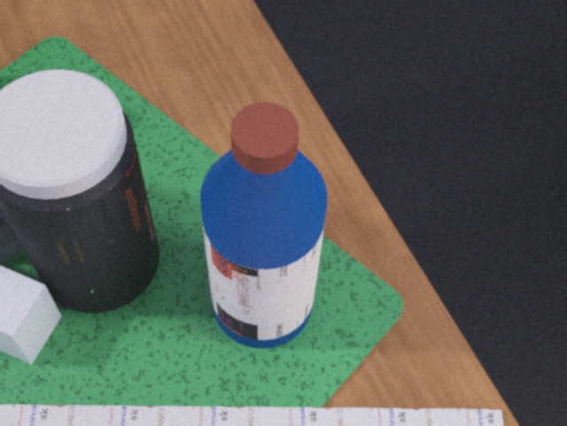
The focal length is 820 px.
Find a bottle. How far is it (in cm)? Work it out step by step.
Pixel: (263, 229)
Edge pixels: (203, 225), (323, 225)
Size in the image = 323 - 203 = 120 px
True size ~ 5.9 cm
Depth = focal length * true size / size in the image = 820 * 5.9 / 120 = 40.3 cm
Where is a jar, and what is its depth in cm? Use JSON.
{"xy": [76, 190], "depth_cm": 39.1}
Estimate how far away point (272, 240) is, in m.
0.387
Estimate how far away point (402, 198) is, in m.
1.271
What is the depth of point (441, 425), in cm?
48.0
